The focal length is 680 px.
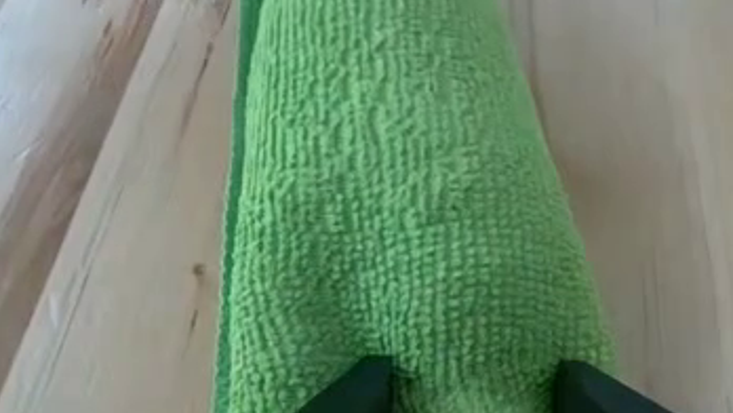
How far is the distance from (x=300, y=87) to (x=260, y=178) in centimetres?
1.8

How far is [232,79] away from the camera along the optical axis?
164mm

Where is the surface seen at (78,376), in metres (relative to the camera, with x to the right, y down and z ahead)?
(-0.051, 0.031, 0.124)

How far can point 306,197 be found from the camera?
0.11 meters

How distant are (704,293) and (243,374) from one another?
81mm

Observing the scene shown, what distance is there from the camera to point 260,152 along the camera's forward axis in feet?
0.39

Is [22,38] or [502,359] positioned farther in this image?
[22,38]

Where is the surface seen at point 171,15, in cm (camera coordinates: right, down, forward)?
(-4.8, -4.7, 17.9)

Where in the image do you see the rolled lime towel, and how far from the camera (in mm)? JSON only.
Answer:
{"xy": [407, 291], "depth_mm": 106}

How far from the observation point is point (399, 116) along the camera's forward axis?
0.12m

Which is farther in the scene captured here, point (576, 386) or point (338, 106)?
point (338, 106)

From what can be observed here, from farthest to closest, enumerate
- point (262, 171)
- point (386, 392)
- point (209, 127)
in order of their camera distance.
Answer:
point (209, 127) → point (262, 171) → point (386, 392)

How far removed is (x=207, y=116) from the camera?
158mm

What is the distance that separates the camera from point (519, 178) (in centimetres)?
11.5

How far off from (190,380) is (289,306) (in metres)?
0.03

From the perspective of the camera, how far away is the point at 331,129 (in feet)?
0.39

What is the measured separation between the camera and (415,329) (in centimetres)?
10.3
